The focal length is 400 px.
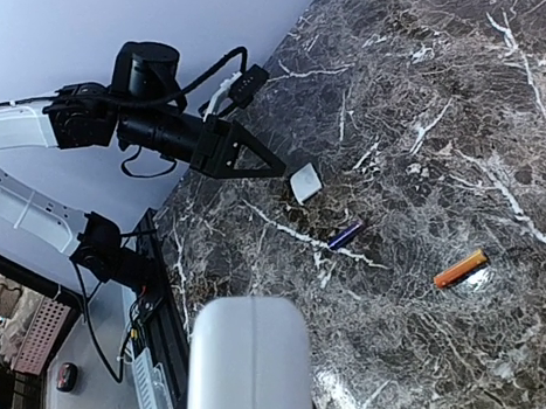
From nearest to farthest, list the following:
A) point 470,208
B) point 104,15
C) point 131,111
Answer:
point 470,208
point 131,111
point 104,15

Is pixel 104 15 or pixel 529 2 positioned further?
pixel 104 15

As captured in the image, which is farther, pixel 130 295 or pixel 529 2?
pixel 130 295

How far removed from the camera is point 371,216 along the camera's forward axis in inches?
14.78

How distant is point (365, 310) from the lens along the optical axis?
12.90 inches

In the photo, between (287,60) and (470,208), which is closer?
(470,208)

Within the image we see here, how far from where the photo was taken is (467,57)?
36.7 centimetres

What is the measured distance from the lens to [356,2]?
605mm

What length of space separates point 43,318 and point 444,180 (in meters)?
0.958

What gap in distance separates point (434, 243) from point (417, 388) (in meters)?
0.116

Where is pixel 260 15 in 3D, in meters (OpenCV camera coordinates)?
(-0.022, -0.386, 0.760)

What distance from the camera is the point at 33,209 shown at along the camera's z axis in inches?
20.45

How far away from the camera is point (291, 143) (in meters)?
0.545

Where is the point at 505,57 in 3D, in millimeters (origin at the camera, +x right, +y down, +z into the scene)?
(229, -139, 328)

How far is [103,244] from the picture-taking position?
585mm

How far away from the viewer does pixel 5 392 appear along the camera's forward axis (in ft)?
9.558

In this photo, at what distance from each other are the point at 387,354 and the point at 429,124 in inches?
8.67

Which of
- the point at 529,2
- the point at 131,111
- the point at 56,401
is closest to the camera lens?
the point at 56,401

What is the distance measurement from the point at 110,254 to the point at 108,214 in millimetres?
246

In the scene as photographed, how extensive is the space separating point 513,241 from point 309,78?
1.398ft

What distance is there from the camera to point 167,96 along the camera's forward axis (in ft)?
1.418

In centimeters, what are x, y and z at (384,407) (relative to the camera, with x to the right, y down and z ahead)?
(8.5, 15.2, 26.8)

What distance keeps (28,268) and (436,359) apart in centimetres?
85.2
